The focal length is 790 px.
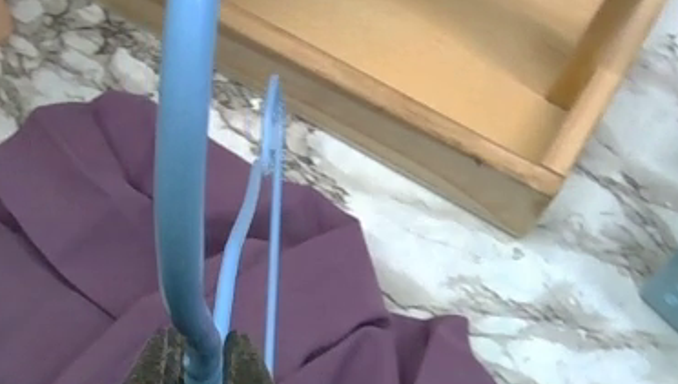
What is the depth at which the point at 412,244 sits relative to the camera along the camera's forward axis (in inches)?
18.81

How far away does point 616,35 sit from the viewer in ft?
1.538

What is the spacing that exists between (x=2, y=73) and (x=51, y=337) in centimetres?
19.0

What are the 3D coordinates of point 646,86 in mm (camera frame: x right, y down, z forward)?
(200, -68, 555)

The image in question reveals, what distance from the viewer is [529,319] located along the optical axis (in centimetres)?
46.5

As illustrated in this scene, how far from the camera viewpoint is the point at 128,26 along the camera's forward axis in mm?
526

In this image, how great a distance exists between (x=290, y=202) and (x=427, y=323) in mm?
99

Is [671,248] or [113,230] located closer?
[113,230]

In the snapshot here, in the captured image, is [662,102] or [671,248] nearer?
[671,248]

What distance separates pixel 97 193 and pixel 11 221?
0.182 feet

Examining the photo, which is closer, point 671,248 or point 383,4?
point 671,248

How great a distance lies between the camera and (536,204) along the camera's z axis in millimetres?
455

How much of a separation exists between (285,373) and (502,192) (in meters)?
0.174

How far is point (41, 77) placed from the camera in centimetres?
50.0

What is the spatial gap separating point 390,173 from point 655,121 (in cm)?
18.0

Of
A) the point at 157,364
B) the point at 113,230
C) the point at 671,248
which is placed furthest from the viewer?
the point at 671,248

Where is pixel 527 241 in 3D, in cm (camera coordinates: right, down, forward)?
(11.1, 3.0, 48.9)

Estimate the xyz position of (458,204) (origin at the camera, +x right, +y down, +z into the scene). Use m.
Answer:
(0.070, 0.009, 0.493)

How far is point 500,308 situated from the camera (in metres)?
0.466

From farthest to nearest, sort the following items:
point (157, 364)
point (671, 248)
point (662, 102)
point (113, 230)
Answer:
1. point (662, 102)
2. point (671, 248)
3. point (113, 230)
4. point (157, 364)

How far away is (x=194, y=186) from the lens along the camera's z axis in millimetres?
89

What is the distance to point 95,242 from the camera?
0.425 m

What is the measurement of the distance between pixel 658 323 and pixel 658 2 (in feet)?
0.641
